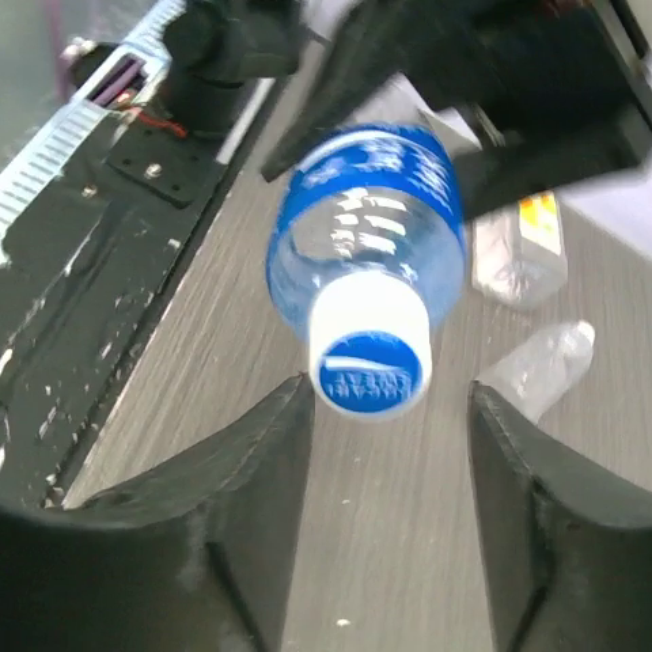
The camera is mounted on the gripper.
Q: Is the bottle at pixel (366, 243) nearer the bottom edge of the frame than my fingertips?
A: no
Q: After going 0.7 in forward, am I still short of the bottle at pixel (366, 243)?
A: yes
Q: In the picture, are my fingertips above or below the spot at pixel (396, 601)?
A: above
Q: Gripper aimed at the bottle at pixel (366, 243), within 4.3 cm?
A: yes
